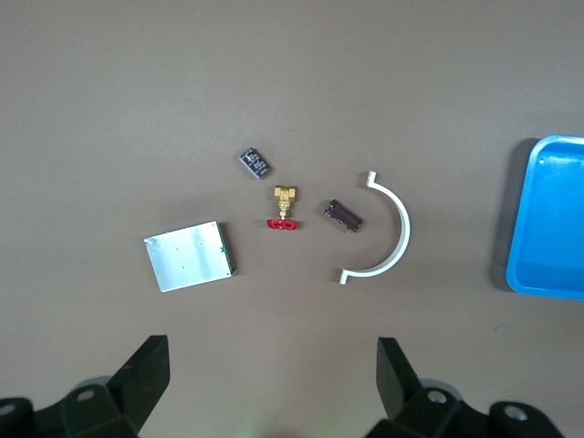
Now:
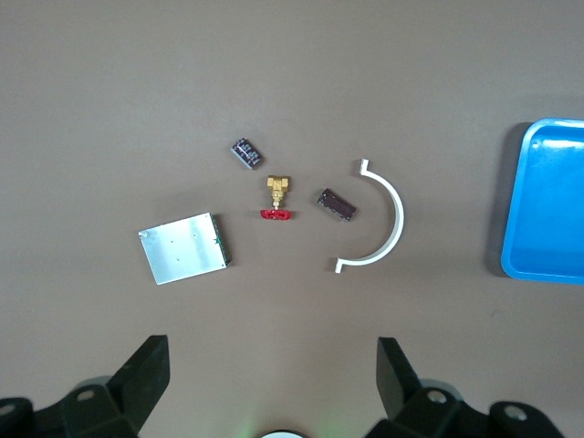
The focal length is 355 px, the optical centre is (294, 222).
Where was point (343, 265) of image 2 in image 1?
[348, 277]
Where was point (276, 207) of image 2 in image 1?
[282, 217]
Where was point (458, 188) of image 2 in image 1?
[464, 202]
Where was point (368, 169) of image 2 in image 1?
[375, 181]
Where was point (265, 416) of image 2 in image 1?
[266, 426]
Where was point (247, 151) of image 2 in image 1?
[255, 160]
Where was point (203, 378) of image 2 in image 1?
[205, 386]
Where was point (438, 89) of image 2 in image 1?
[446, 104]
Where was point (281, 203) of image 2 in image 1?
[288, 213]
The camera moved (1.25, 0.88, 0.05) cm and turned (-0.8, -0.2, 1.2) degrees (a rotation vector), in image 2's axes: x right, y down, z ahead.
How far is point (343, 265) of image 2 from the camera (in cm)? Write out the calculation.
Same point in image 1: (348, 277)
Lens distortion: small
Without the rotation = (348, 277) rotated by (0.8, 0.2, -1.2) degrees = (350, 271)
Disparity in x = 350 - 343 = 7 px, too small to triangulate
Depth by eye ≈ 63.2 cm
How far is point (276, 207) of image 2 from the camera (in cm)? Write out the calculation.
Same point in image 1: (282, 217)
Lens distortion: small
Without the rotation = (282, 217) rotated by (0.8, 0.2, -1.2) degrees = (283, 212)
Disparity in x = 283 - 276 = 7 px, too small to triangulate
Depth by eye ≈ 59.5 cm
